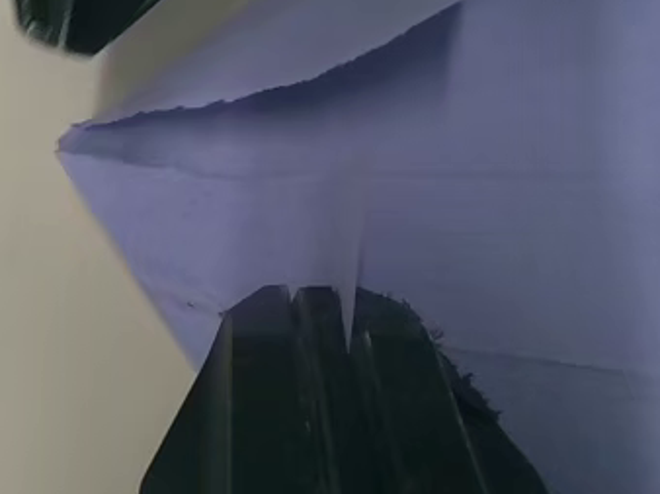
Which of these two is further from the camera: the surface at (x=409, y=325), the surface at (x=422, y=133)? the surface at (x=422, y=133)
Compute the depth of the paper at (x=639, y=166) in camera coordinates. No need to be exact. about 4 inches
What is the Euclidean distance between the surface at (x=262, y=221) and the surface at (x=422, y=133)? No need to be exact. about 1 inch
What's the distance to the surface at (x=502, y=280) from the camera position? No need to be exact. about 4 inches
Is the gap between the camera and the surface at (x=580, y=135) smaller than 3 inches? Answer yes or no. no
